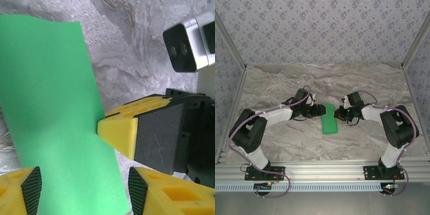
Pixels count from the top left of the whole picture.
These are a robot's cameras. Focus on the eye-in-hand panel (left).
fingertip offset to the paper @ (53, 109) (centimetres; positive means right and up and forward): [-2.5, 1.2, 5.6]
